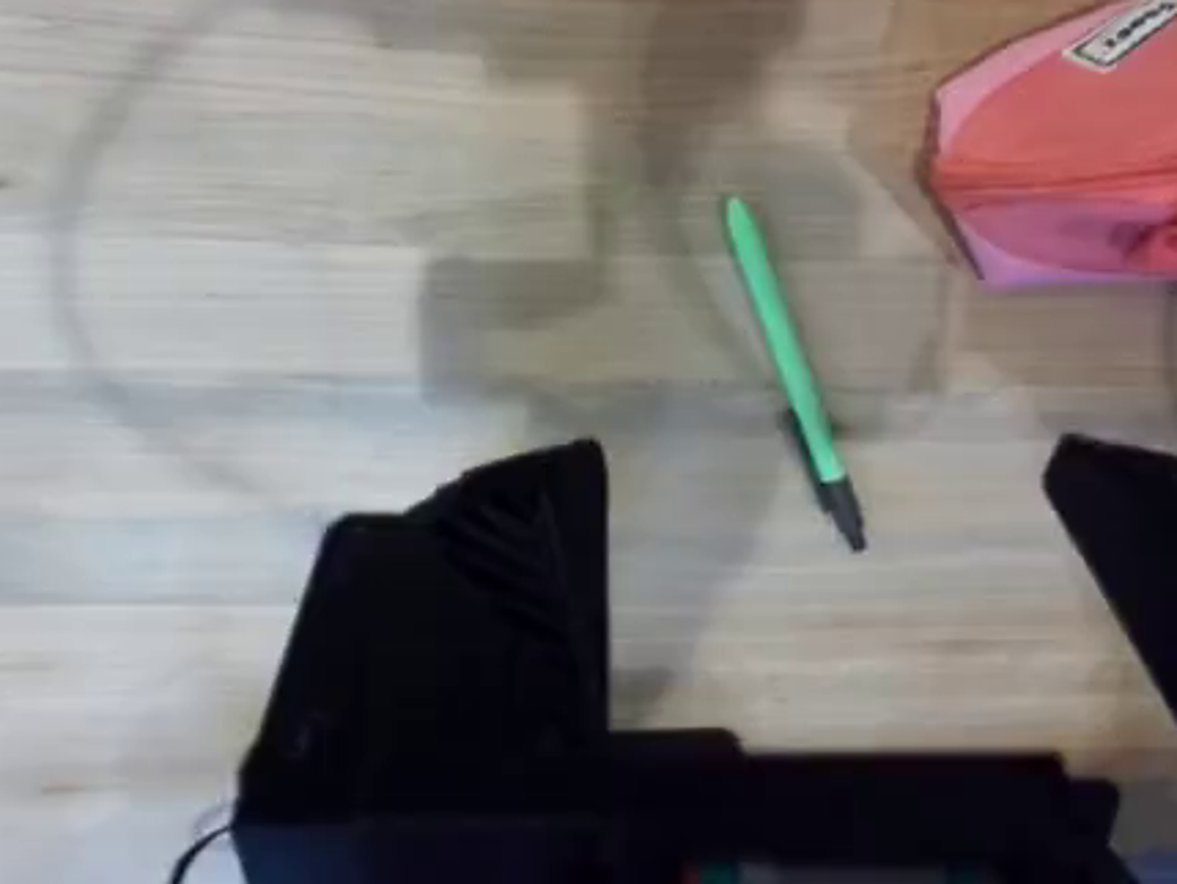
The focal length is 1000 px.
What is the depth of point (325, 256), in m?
0.34
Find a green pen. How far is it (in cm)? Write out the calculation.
Position in the image: (783, 339)
Opposite edges: (728, 197), (856, 548)
Span in the image = √((856 - 728)² + (548 - 197)²) = 374 px
True span ≈ 14.6 cm
Depth = focal length × true span / span in the image = 1000 × 14.6 / 374 = 39.0 cm
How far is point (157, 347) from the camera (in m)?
0.35
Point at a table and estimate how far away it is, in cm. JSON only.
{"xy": [146, 223], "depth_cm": 33.6}
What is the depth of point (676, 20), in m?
0.33
